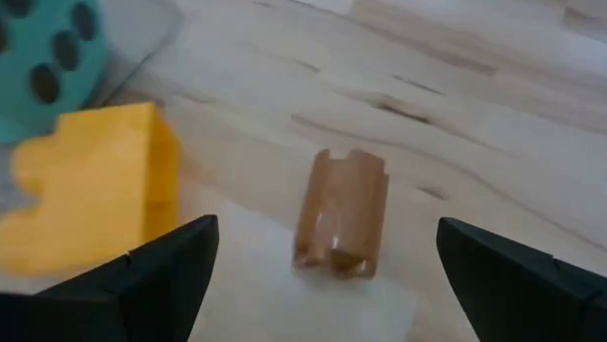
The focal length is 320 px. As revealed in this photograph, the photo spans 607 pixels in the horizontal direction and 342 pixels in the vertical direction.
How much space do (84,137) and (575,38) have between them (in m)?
0.260

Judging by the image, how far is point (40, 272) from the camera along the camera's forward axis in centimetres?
10.7

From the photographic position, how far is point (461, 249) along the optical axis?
0.304 feet

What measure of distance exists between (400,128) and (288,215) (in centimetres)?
7.2

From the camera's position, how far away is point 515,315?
74 mm

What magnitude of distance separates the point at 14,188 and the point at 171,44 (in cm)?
11.0

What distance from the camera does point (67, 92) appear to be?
0.151 m

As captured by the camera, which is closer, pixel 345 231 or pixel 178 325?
pixel 178 325

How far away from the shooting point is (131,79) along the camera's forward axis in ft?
0.587

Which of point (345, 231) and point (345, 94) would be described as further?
point (345, 94)

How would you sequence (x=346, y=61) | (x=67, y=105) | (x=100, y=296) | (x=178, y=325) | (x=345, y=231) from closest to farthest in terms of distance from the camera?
1. (x=100, y=296)
2. (x=178, y=325)
3. (x=345, y=231)
4. (x=67, y=105)
5. (x=346, y=61)

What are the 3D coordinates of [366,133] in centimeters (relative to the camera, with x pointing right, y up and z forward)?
(3.1, 1.9, 16.2)

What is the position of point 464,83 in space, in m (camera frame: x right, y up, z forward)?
(0.087, 0.047, 0.175)

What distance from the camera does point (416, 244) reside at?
5.45 inches

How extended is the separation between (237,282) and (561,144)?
166 mm

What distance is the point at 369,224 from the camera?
4.68 inches

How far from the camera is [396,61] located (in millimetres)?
182

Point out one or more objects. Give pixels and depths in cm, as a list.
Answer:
- yellow brick (91,187): 11.7 cm
- small brown brick (341,222): 11.6 cm
